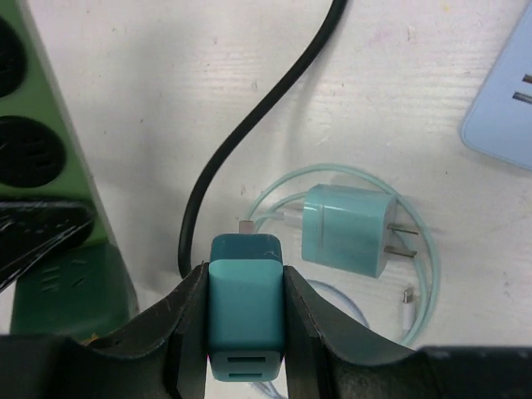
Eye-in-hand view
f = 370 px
- Suppose the light blue power strip @ (501, 126) is to be moved into the teal plug cube @ (245, 266)'s column of the photo. Is the needed shift toward the left?
- Yes
- To avoid crossing, the arm entering from the image's right edge should take which object, the teal plug cube @ (245, 266) or the light blue power strip @ (501, 126)?
- The light blue power strip
- Does a band rising from the image's bottom edge touch the teal plug cube @ (245, 266) before it touches the light blue power strip @ (501, 126)?
- Yes
